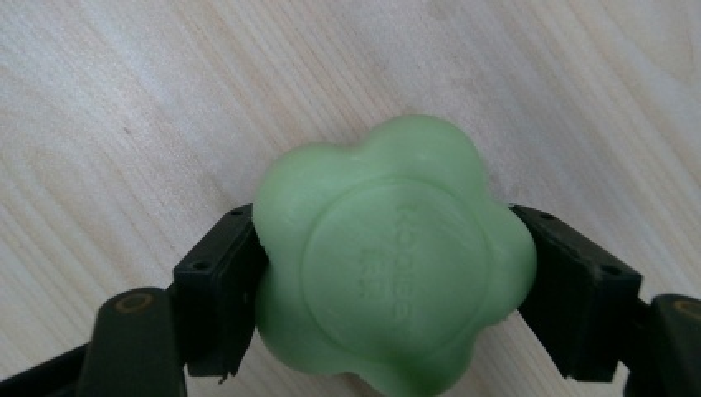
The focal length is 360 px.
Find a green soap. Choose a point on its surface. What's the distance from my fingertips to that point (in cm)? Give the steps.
Where the fingertips would meet: pixel (378, 219), depth ~ 11.2 cm
Green soap: pixel (402, 253), depth ~ 6.6 cm
Forward = object depth - fingertip depth = 6.6 - 11.2 = -4.6 cm
Right of the fingertips ~ 0.1 cm
Down from the fingertips ~ 0.4 cm
Straight-line distance = sqrt(forward**2 + right**2 + down**2) = sqrt((-4.6)**2 + 0.1**2 + 0.4**2) = 4.6 cm
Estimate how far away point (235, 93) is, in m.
0.100
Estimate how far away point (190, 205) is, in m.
0.103
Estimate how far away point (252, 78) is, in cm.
10.0
